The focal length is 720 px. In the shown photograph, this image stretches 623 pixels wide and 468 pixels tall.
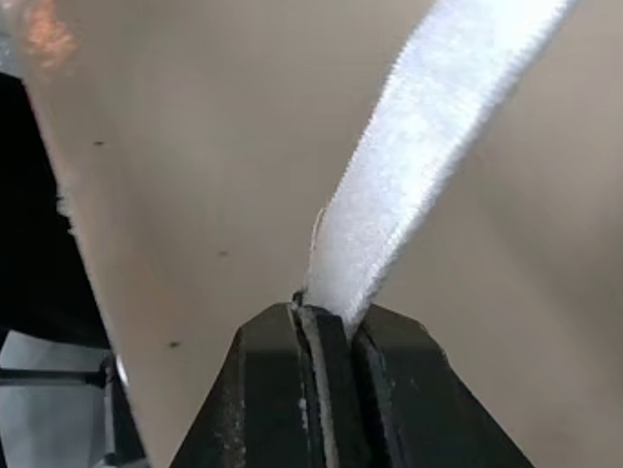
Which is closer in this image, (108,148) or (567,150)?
(567,150)

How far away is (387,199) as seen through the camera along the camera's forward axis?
8.1 centimetres

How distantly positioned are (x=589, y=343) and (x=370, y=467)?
0.056 meters

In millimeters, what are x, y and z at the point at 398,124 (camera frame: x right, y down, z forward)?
(10, -12, 82)

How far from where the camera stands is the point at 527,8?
0.234ft

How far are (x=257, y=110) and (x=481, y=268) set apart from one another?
0.068 meters

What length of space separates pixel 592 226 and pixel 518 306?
0.016 meters

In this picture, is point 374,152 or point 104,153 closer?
point 374,152

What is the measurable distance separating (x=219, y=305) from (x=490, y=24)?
0.097 meters

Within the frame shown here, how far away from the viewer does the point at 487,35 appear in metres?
0.074

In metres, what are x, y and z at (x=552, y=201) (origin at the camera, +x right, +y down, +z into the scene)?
(0.038, -0.005, 0.115)

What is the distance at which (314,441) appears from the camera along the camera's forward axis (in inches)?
2.50

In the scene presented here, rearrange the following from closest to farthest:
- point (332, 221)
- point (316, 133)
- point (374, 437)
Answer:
point (374, 437), point (332, 221), point (316, 133)

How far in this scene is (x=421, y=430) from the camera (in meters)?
0.065

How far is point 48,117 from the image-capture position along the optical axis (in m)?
0.220

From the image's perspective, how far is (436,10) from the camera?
0.081 meters

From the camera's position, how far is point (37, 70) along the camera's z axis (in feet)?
0.760

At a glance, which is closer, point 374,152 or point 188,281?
point 374,152

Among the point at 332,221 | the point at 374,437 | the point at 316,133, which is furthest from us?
the point at 316,133

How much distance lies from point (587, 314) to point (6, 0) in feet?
0.789

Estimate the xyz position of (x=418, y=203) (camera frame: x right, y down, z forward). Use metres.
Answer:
(0.011, -0.003, 0.077)

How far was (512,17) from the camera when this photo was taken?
72mm

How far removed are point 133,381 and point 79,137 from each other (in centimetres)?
7.9
